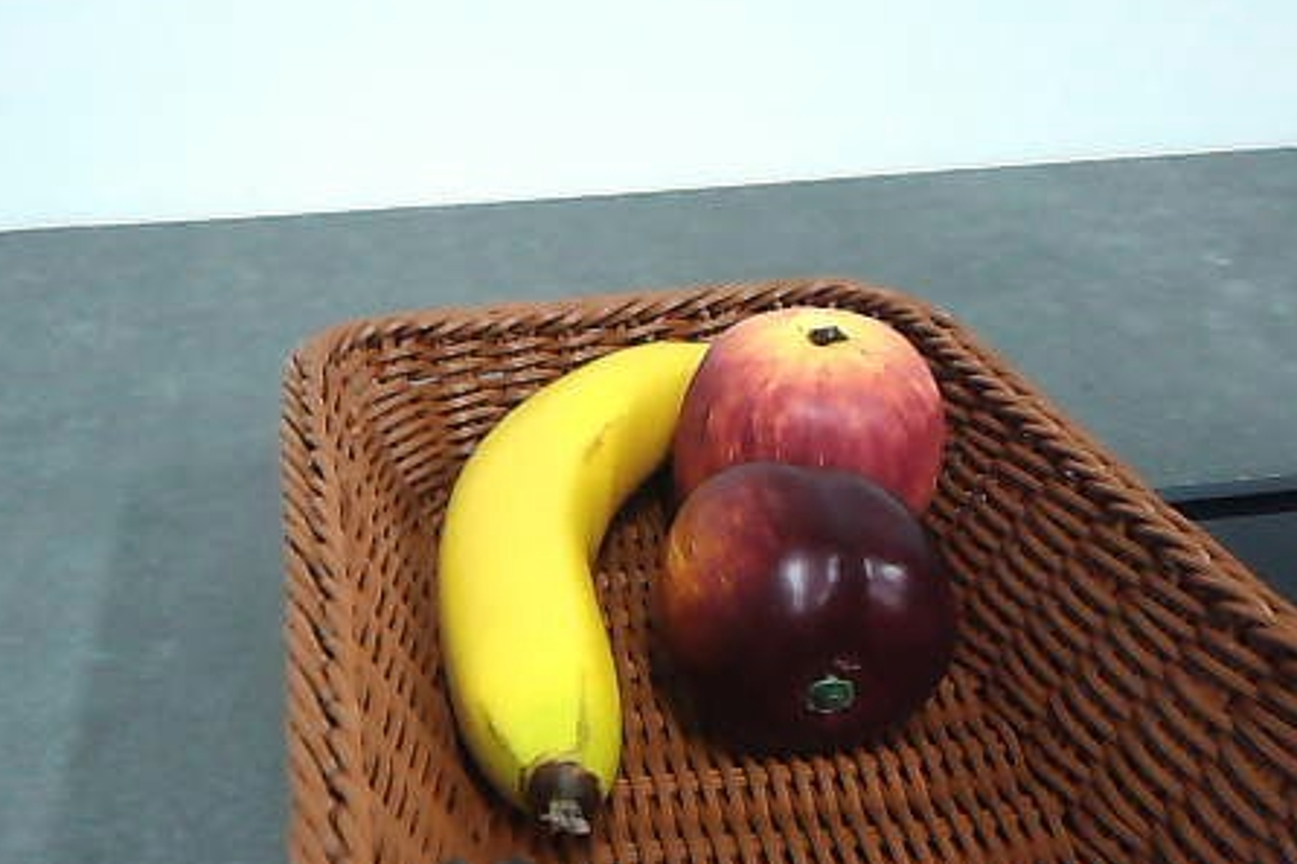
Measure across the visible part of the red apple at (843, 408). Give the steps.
Real size ≈ 6.8 cm
Edges: (689, 395), (947, 417)
Apparent size = √((947 − 689)² + (417 − 395)²) = 259 px
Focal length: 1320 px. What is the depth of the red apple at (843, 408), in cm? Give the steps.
Distance from the camera = focal length × real size ÷ apparent size = 1320 × 6.8 ÷ 259 = 34.7 cm
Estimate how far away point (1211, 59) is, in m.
0.77
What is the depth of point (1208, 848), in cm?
25.6
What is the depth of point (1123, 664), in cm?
28.8
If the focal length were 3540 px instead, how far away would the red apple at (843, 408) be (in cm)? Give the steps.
Distance from the camera = focal length × real size ÷ apparent size = 3540 × 6.8 ÷ 259 = 92.9 cm
